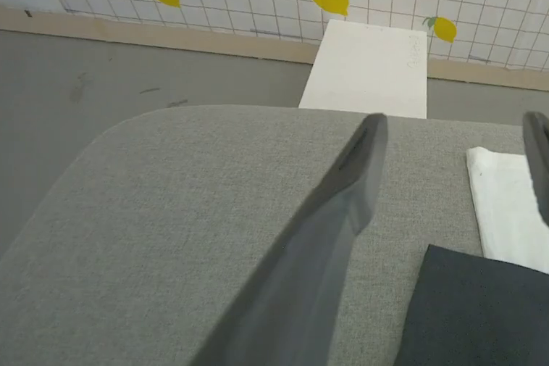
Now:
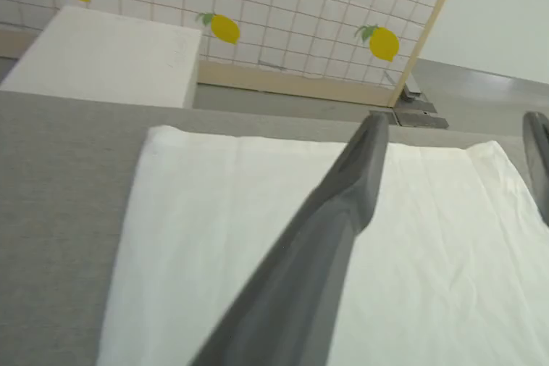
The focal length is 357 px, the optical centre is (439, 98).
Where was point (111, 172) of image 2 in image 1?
[455, 192]
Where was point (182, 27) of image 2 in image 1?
[412, 31]
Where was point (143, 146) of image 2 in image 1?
[469, 168]
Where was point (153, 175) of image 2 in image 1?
[486, 196]
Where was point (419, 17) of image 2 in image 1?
out of view
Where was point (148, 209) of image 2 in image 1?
[493, 230]
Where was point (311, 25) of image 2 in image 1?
[517, 19]
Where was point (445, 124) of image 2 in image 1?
out of view
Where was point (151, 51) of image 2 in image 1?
[393, 55]
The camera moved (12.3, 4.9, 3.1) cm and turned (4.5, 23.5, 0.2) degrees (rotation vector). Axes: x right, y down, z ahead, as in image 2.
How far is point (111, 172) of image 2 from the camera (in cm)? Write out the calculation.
Same point in image 1: (455, 192)
Lens distortion: too large to triangulate
Depth ~ 23.8 cm
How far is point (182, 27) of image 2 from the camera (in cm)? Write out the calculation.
Same point in image 1: (412, 31)
Lens distortion: small
With the camera's turn undone = (412, 31) rotated by (-4.5, -23.5, -0.2) degrees = (252, 54)
Disparity in x = 252 - 182 = 70 px
Pixels from centre = 252 - 439 = -187 px
Depth = (focal length * move right - pixels from centre * move ahead) / disparity = (357 * 12.3 - (-187) * 3.1) / 70 = (4391.1 - (-579.7)) / 70 = 4970.8 / 70 = 71.0 cm
